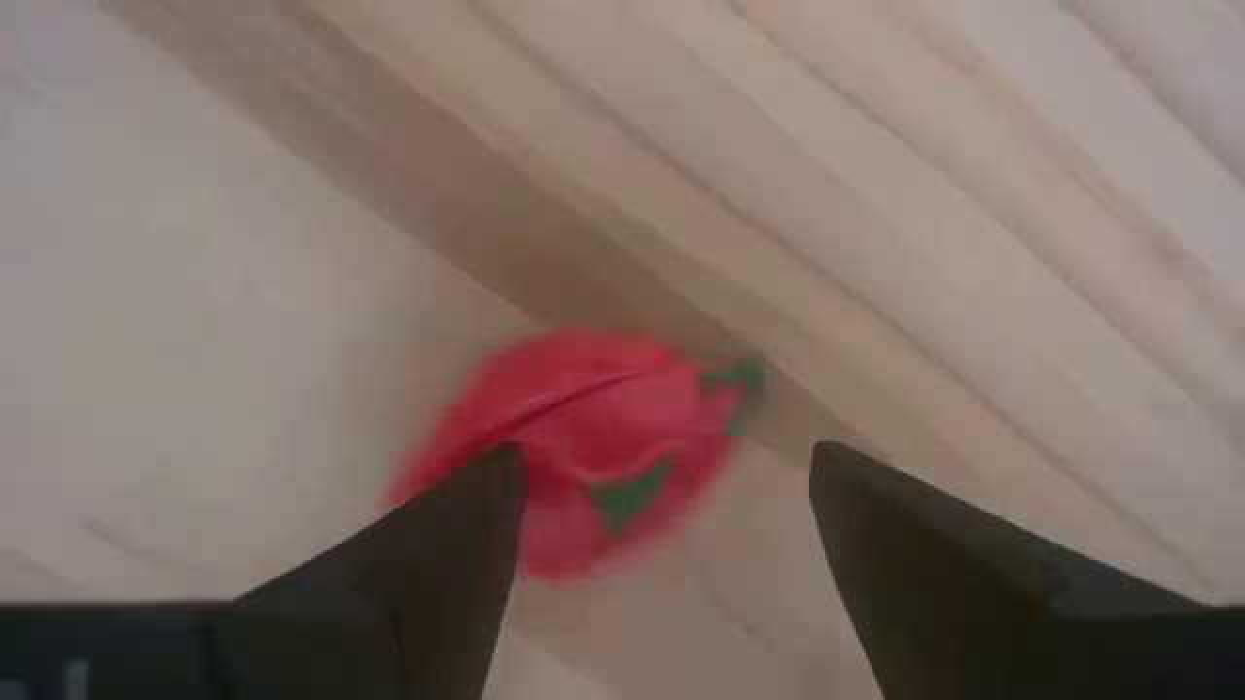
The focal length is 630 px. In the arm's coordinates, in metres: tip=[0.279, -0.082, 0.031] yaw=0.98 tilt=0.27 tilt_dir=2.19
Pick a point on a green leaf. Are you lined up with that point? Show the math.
Green leaf: pixel (629, 500)
Spot straight below the gripper: (655, 431)
Offset right in the image ≈ -0.005 m
Offset up in the image ≈ -0.016 m
Image right, in the arm's axes = (cos(yaw), sin(yaw)) = (cos(0.98), sin(0.98)) = (0.557, 0.830)
Image up, in the arm's axes = (-sin(yaw), cos(yaw)) = (-0.830, 0.557)
Move = offset right * image right + offset up * image up = -0.005 * (0.557, 0.830) + (-0.016) * (-0.830, 0.557) = (0.010, -0.013) m
New position = tip + move = (0.279, -0.082) + (0.010, -0.013) = (0.289, -0.095) m
Distance to move = sqrt(0.010^2 + (-0.013)^2) = 0.016 m
Lined up (within 0.02 m)? 0.016 < 0.02, so yes
